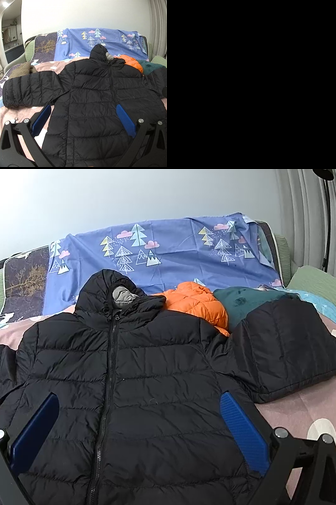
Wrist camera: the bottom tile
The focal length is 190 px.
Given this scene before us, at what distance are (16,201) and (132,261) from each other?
3.927 feet

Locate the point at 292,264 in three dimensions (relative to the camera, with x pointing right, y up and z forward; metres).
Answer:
(0.945, 0.523, 1.139)

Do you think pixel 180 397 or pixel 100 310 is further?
pixel 100 310

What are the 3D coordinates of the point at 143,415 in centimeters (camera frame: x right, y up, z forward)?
(-3.3, -11.5, 26.6)

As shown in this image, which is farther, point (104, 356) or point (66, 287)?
point (66, 287)

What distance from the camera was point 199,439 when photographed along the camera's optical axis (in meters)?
0.216

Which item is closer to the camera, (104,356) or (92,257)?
(104,356)

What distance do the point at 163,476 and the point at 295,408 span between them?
0.770 feet

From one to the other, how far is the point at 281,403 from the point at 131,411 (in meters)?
0.248

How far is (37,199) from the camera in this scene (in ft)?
3.049

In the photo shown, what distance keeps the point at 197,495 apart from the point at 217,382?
18.6 centimetres

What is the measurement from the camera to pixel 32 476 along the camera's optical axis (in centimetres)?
16.0

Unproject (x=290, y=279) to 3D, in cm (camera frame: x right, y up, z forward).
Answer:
(89.1, 40.4, 114.2)

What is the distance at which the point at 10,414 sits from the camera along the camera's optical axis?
0.248 meters

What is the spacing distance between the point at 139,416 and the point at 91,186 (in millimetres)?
1417

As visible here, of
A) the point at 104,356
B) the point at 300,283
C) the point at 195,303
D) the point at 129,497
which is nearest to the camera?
the point at 129,497

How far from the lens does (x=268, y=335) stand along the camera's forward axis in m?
0.303

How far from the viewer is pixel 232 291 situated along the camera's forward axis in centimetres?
49.5

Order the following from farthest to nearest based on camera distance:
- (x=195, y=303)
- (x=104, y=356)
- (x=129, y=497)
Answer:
(x=195, y=303) > (x=104, y=356) > (x=129, y=497)

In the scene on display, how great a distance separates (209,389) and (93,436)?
0.625ft

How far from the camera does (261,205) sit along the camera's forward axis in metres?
1.093

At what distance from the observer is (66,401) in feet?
0.962

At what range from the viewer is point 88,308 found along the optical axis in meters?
0.430
